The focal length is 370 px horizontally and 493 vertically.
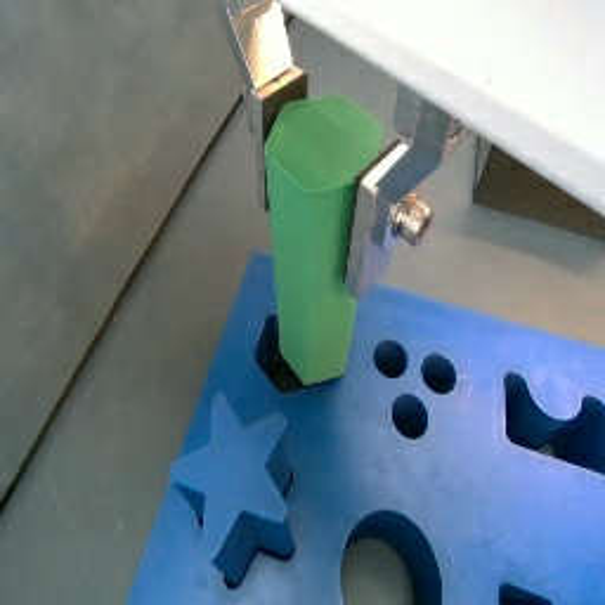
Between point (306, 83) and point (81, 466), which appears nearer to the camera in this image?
point (306, 83)

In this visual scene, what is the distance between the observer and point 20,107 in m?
0.252

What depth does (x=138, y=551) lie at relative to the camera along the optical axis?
0.210 meters

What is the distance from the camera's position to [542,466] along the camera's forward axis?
178 mm

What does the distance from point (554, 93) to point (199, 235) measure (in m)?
0.288

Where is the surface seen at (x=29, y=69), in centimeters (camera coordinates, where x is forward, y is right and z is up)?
(25.9, -18.8, 12.5)

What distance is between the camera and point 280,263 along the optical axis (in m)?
0.155

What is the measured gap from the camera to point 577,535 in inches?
6.49

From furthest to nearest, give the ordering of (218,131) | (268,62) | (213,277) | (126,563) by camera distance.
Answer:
(218,131)
(213,277)
(126,563)
(268,62)

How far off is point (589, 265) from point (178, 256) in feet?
1.107

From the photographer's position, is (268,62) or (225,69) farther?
(225,69)

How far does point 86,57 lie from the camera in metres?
0.288

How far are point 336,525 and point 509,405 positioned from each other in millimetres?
119

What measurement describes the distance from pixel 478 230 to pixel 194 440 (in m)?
0.265

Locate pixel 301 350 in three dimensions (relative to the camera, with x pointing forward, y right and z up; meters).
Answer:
(0.179, 0.003, -0.017)

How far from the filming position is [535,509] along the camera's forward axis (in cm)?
17.0

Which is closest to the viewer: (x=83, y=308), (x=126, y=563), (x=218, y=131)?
(x=126, y=563)

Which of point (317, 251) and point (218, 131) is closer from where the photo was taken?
point (317, 251)

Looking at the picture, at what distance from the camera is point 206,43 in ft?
1.230

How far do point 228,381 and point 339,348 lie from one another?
63 mm

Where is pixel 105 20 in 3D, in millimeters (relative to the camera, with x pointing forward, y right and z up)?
(303, -157, 177)

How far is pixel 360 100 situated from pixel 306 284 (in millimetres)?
316

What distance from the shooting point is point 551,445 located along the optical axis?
230mm
